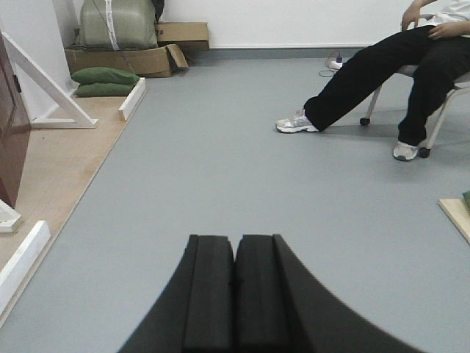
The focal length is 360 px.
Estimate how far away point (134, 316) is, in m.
1.146
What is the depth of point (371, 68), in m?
1.960
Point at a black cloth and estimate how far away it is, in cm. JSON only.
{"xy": [443, 59], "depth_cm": 167.7}
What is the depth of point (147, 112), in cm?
252.5
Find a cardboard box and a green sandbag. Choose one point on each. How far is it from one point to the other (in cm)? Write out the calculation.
Cardboard box: pixel (189, 36), depth ≈ 325.9 cm
Green sandbag: pixel (90, 75), depth ≈ 269.9 cm
Gap in the image plane ≈ 81.8 cm
Depth gap = 325.9 − 269.9 = 56.0 cm
Straight-line distance = √(gap in the image plane² + depth gap²) = √(81.8² + 56.0²) = 99.1 cm
